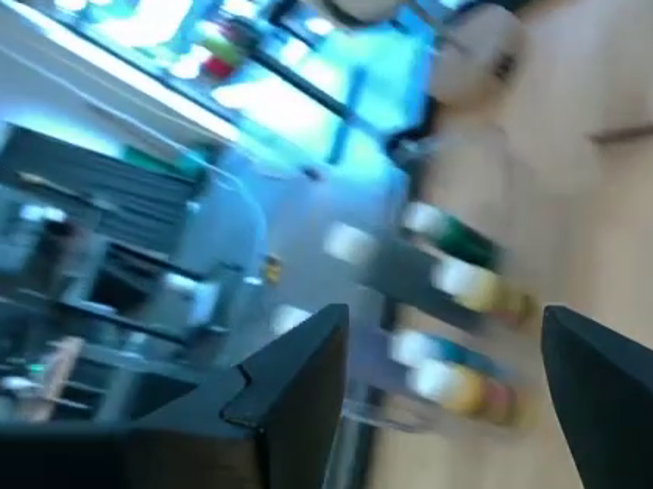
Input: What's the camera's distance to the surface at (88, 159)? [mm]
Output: 4355mm
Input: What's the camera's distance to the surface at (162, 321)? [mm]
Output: 3845mm
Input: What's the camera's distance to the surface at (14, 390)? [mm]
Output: 2717mm
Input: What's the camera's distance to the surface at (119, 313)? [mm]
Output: 3602mm
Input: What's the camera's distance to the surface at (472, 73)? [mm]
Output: 594mm
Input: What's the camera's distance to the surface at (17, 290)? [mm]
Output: 3056mm
